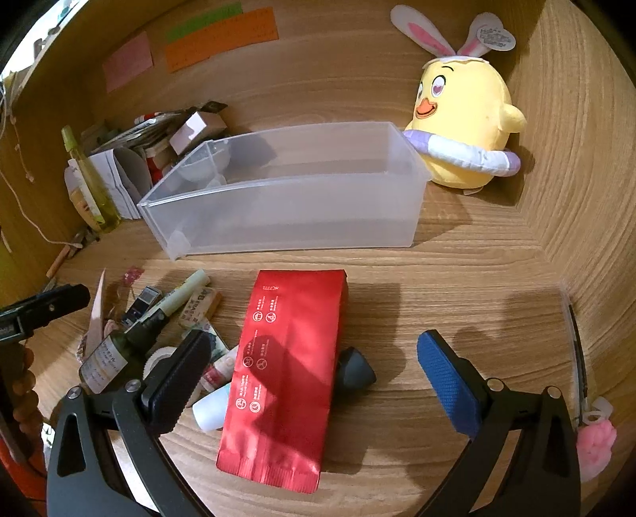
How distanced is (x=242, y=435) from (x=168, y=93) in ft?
1.650

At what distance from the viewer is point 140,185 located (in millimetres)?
305

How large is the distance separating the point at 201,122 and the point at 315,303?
32.6 centimetres

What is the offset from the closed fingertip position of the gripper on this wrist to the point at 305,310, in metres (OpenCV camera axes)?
(-0.006, -0.011, 0.003)

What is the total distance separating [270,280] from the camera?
0.148m

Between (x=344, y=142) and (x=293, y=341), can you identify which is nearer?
(x=293, y=341)

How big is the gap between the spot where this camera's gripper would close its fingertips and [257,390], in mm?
45

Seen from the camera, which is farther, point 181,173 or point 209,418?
point 181,173

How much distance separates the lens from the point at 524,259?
18.0 cm

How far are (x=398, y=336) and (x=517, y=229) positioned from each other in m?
0.207

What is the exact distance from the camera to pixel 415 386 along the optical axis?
5.06 inches

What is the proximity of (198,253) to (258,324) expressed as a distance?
14.5cm

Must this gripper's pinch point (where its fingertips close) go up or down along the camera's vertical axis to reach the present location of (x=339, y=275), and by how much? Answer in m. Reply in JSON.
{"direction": "up", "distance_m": 0.030}

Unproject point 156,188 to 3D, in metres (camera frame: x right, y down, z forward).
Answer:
(-0.160, -0.076, 0.204)

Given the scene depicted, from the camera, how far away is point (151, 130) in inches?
10.44

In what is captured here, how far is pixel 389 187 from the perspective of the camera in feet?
0.542

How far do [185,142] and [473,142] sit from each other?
1.262ft

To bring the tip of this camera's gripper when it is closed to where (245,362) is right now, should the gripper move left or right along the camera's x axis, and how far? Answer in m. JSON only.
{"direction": "left", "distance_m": 0.038}

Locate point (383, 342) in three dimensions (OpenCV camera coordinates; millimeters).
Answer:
(47, 53, 153)

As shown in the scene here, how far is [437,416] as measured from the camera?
0.112 meters

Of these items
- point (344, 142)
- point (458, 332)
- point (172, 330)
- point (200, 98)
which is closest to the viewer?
point (458, 332)

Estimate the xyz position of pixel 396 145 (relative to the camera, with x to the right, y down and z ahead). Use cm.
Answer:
(9.4, -13.5, 24.7)

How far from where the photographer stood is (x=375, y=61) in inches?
10.26

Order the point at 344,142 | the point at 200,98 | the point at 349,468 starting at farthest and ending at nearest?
1. the point at 200,98
2. the point at 344,142
3. the point at 349,468

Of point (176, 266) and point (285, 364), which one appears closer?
point (285, 364)

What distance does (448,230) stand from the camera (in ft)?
0.723

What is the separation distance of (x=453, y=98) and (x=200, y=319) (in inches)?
12.44
